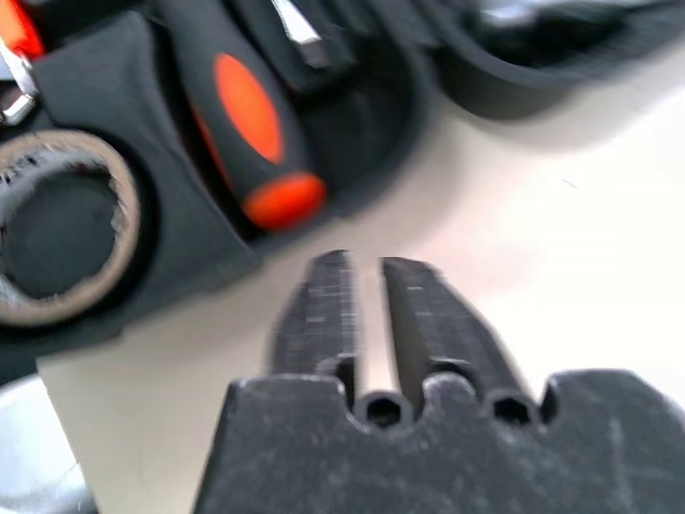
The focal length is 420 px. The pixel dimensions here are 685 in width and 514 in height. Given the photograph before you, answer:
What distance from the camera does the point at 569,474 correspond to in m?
0.046

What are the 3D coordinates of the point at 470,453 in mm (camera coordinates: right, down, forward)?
(15, 23, 49)

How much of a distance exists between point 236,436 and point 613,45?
5.44 inches

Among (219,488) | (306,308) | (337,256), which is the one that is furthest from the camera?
(337,256)

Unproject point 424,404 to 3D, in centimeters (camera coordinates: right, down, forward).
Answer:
(1.2, 2.0, 5.7)

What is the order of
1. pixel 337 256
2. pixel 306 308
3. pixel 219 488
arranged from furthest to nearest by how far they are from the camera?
pixel 337 256, pixel 306 308, pixel 219 488

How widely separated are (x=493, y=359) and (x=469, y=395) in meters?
0.012

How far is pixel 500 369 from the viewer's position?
65 mm

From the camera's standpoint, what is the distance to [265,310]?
13.1cm

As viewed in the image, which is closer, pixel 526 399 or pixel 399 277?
pixel 526 399

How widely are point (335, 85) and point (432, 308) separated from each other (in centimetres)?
8.4

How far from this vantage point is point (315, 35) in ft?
0.428

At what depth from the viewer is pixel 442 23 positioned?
12.7 centimetres

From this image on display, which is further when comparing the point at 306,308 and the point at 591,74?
the point at 591,74

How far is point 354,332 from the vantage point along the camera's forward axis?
0.230ft

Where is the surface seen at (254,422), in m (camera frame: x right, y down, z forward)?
(-0.010, 0.021, 0.052)

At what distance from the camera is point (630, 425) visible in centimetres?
5.2

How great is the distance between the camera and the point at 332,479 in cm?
4.6

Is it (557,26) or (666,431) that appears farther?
(557,26)

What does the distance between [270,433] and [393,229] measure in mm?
94

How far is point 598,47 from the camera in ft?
0.398

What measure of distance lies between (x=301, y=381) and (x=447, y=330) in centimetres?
2.6
